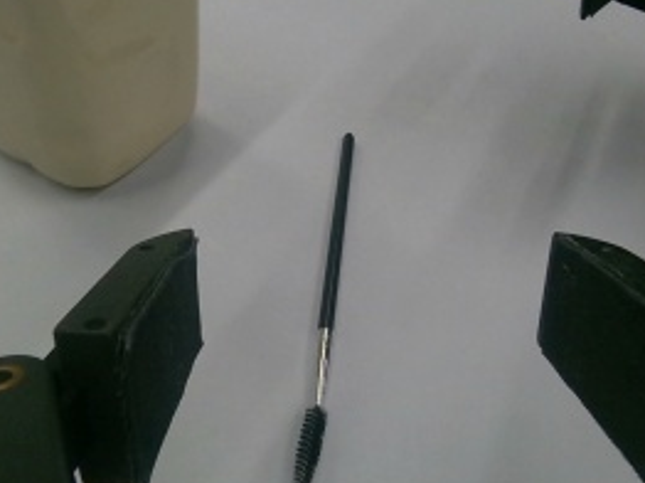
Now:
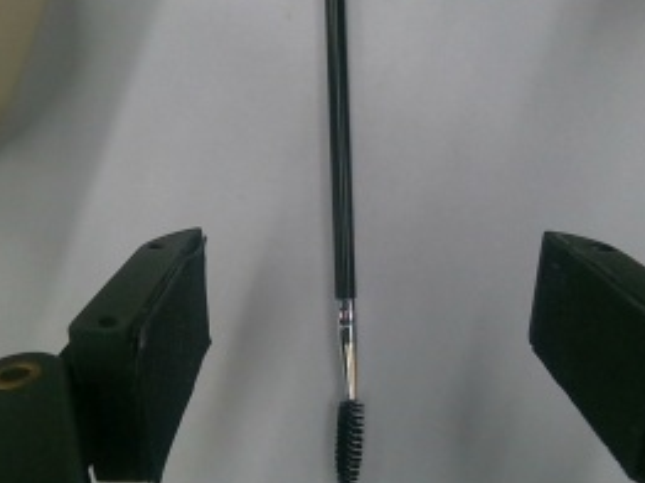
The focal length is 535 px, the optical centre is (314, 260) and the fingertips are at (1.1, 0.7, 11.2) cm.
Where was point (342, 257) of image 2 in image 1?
[328, 288]
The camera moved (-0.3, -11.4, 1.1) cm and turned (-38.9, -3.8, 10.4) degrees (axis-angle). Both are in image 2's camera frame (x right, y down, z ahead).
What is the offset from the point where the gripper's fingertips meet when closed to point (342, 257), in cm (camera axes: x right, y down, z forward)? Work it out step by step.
Same point in image 1: (328, 288)
Lens distortion: small
Without the rotation = (328, 288) rotated by (38.9, 3.8, -10.4) degrees = (339, -134)
Disparity in y = -134 - 257 = -391 px
Pixels from centre = -134 - 260 = -394 px
Depth = (focal length * move down - pixels from centre * move ahead) / disparity = (535 * (-11.4) - (-394) * 1.1) / (-391) = (-6099 - (-433.4)) / (-391) = -5665.6 / (-391) = 14.5 cm
Right of the camera = (x - centre x) * depth / focal length = (342 - 314) * 14.5 / 535 = 0.8 cm
Down from the camera = (y - centre y) * depth / focal length = (257 - 260) * 14.5 / 535 = -0.1 cm
Offset = (right, down, depth) - fingertips = (0.8, -0.1, 14.5) - (1.1, 0.7, 11.2) = (-0.3, -0.8, 3.3) cm
Between the fingers? no
